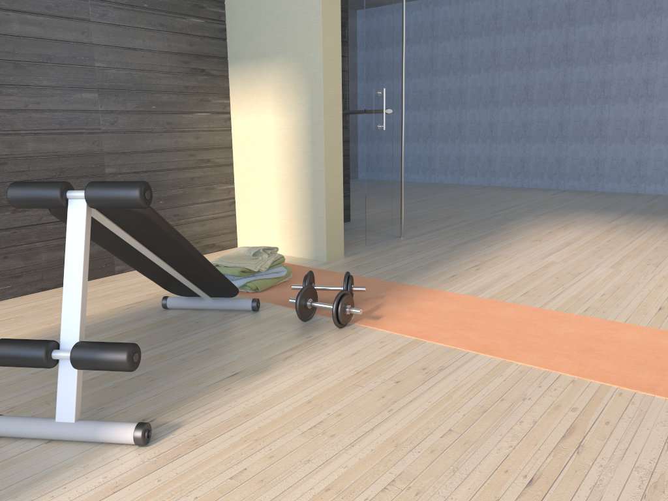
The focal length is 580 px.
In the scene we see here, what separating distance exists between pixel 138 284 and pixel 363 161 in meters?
2.22

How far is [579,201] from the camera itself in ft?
22.1

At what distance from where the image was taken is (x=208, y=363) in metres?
2.27

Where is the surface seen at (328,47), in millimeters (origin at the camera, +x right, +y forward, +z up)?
(-35, 3688, 1291)

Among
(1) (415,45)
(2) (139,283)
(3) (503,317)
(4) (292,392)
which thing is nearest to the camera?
(4) (292,392)

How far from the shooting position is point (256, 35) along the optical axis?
3967 mm

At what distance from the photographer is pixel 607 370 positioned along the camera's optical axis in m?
2.13

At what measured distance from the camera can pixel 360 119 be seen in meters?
4.80

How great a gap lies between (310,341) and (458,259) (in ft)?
5.83

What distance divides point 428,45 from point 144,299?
7102 millimetres

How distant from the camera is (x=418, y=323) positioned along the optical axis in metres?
2.67

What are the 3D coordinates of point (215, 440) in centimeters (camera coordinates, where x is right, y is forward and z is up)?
(-35, 170, -56)

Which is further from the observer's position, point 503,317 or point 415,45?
point 415,45

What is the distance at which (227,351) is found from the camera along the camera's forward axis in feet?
7.82

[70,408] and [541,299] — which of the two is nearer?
[70,408]

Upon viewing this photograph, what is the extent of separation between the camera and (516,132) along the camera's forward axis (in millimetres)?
8258

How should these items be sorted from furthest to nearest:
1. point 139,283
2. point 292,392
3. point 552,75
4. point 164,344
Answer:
point 552,75
point 139,283
point 164,344
point 292,392

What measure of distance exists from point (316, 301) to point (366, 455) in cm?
123

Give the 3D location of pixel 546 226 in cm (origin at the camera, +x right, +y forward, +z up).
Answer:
(190, 516, 22)

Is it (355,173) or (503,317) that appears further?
(355,173)

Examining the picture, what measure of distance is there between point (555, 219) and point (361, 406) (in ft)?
13.8

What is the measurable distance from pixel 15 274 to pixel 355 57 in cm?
300

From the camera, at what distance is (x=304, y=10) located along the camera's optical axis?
3.67m
